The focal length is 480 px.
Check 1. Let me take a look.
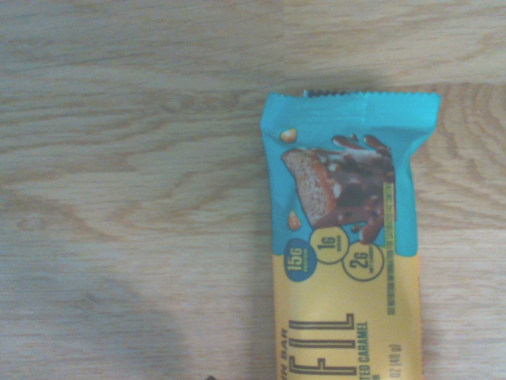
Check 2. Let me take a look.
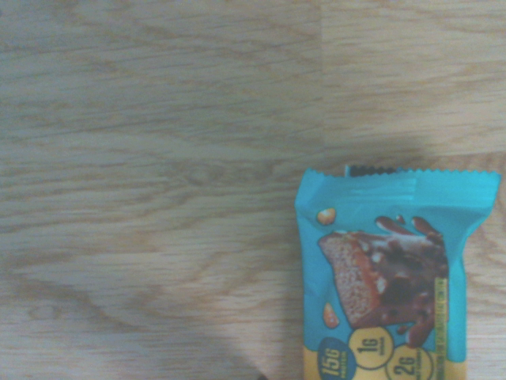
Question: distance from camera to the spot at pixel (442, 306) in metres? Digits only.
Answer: 0.132

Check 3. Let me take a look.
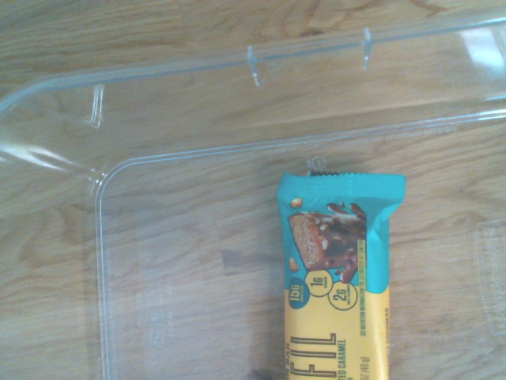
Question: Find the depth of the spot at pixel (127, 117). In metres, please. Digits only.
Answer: 0.255

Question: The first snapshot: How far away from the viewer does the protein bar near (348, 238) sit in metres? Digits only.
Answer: 0.145

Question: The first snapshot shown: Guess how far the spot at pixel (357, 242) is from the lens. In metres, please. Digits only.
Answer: 0.145

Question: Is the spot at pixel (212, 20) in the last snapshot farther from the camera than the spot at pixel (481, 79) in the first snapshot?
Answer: Yes

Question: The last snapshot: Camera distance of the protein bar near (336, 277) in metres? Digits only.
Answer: 0.217

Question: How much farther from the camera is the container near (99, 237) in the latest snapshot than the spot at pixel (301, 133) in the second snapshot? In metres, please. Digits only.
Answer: 0.101

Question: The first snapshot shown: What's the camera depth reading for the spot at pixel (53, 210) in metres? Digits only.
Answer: 0.159

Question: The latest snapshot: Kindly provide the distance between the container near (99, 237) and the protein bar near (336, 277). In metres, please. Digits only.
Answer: 0.124

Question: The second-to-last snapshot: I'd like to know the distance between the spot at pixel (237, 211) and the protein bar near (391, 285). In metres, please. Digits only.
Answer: 0.050

